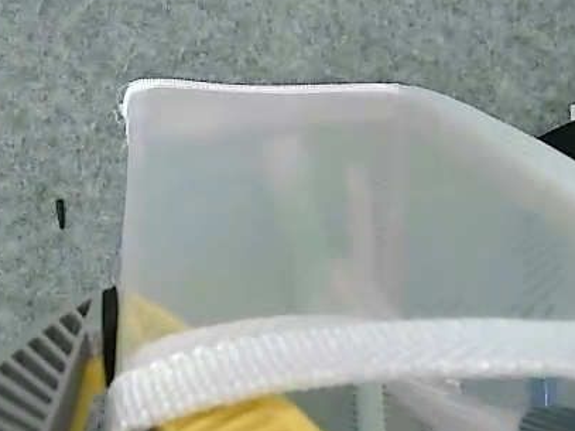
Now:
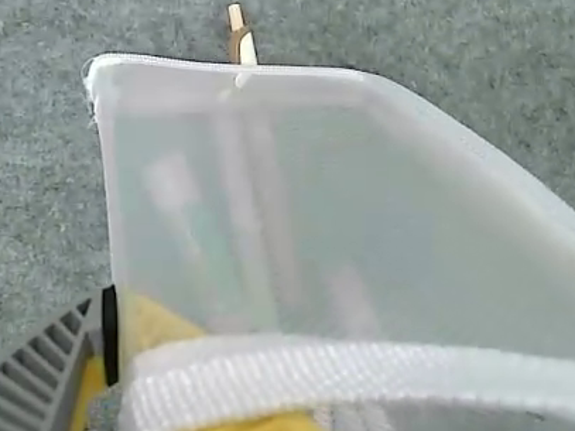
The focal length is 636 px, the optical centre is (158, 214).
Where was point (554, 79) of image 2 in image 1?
out of view
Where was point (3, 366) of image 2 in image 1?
on the gripper
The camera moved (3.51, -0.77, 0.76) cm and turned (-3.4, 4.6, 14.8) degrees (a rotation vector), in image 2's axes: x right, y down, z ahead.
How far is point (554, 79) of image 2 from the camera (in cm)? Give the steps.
Match in image 1: out of view, so can't triangulate
Depth by eye ≈ 36.0 cm
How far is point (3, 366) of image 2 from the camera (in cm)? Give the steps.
Match in image 1: it moves with the camera, so can't triangulate
Depth by eye ≈ 10.6 cm
